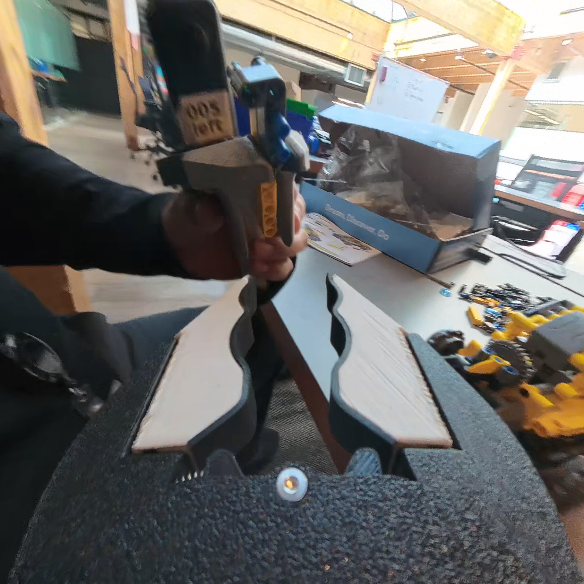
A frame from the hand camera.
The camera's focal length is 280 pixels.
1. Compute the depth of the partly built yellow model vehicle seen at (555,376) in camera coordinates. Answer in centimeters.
About 16.9 centimeters.
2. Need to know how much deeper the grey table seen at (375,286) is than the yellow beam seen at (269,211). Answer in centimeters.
That's about 23.2 centimeters.
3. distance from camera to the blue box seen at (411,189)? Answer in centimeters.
It's about 55.0 centimeters away.
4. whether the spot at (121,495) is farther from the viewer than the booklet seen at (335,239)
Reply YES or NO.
NO
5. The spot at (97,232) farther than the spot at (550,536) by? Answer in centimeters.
Looks like 21.4 centimeters.
